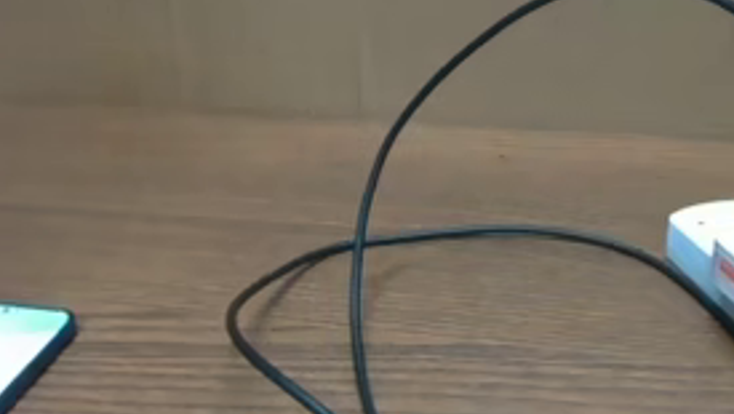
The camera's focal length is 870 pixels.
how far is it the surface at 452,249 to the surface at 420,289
4.3 centimeters.
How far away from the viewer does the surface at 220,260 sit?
49.1 centimeters.
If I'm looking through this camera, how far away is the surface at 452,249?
48.6 centimeters.
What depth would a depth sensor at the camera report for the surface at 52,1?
67.6 centimeters.
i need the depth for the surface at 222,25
64.8 centimeters.
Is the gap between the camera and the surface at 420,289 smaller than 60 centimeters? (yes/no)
Yes.
